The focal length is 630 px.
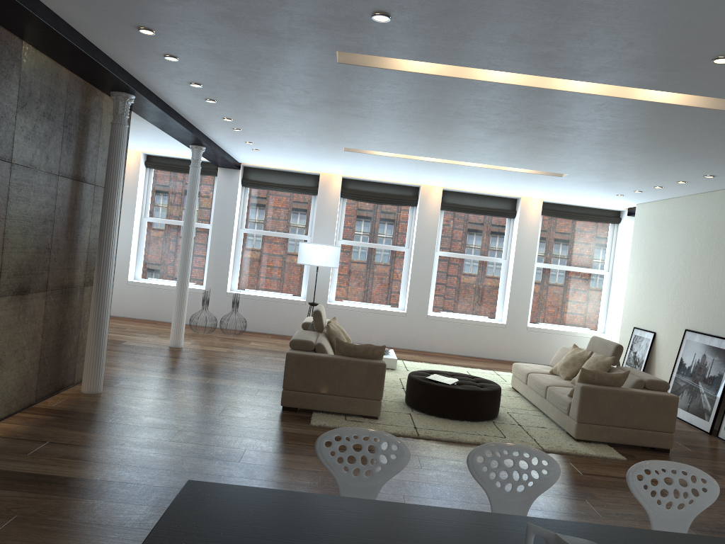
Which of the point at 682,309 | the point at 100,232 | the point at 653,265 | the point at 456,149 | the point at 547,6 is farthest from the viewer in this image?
the point at 653,265

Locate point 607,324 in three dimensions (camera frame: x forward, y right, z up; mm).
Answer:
(11787, 4592, -977)

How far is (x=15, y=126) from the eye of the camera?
184 inches

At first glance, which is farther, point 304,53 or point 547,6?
point 304,53

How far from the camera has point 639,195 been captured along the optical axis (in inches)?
373

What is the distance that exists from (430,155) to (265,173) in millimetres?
4456

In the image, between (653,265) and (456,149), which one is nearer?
(456,149)

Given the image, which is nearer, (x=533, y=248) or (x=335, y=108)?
(x=335, y=108)

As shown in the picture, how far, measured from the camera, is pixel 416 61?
459cm

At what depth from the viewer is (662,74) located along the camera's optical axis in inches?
158

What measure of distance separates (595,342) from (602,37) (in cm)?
509

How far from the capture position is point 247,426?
5.56m

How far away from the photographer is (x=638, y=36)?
11.3 ft

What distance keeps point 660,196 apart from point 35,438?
8.60 m

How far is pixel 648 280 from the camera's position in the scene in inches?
385

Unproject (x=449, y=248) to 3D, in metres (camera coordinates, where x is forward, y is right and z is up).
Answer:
(11.80, 1.64, 0.43)

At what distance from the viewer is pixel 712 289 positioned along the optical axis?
802 cm

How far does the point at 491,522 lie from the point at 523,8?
8.23 ft

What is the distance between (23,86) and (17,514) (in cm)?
307

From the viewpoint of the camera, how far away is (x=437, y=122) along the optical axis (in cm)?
615

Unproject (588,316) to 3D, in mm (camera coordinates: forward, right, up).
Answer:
(11855, 4258, -849)

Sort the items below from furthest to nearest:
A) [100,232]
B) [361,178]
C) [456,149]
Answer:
[361,178]
[456,149]
[100,232]

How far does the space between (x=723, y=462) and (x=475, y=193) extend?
655cm
